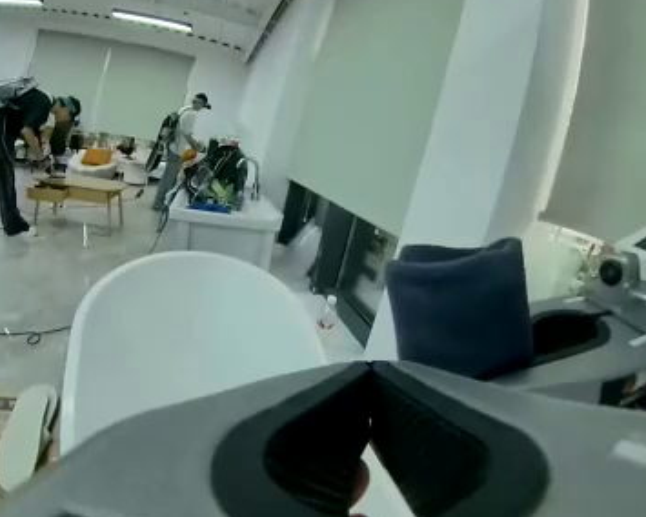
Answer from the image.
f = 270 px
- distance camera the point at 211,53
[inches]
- 132.0 in, roughly.
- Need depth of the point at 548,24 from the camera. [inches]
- The depth is 11.3 in.
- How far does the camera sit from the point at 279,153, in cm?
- It's about 166.8 cm away.
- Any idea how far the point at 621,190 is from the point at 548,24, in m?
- ~0.334 m
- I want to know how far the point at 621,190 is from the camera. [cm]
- 28.1 cm.
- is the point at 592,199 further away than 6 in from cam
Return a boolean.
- true
